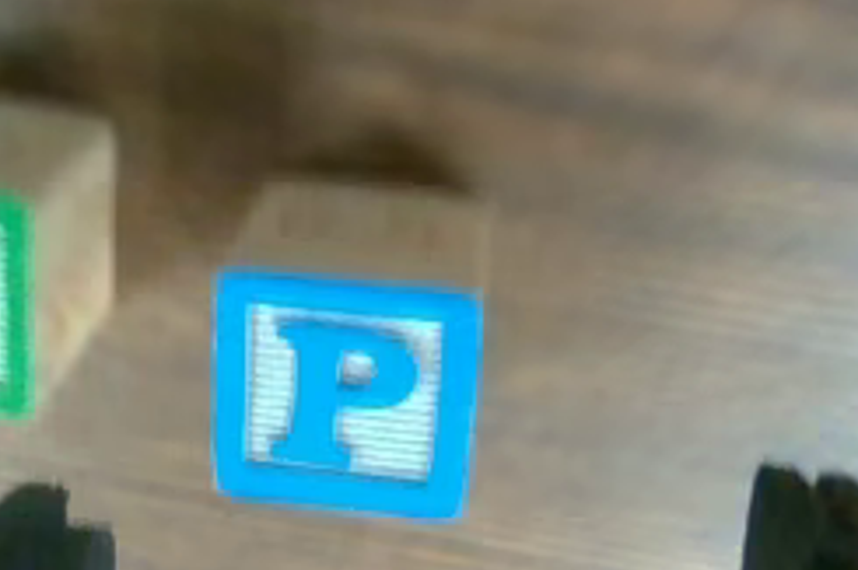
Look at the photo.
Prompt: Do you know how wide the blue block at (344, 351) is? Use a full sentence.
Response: Width-wise, the blue block at (344, 351) comes in at 28 mm.

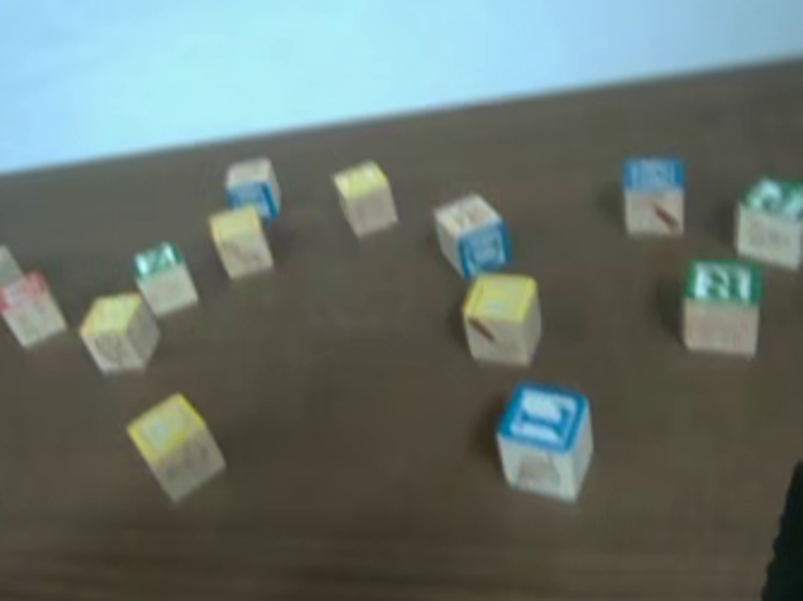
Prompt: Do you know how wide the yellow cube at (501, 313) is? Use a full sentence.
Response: Width-wise, the yellow cube at (501, 313) comes in at 37 mm.

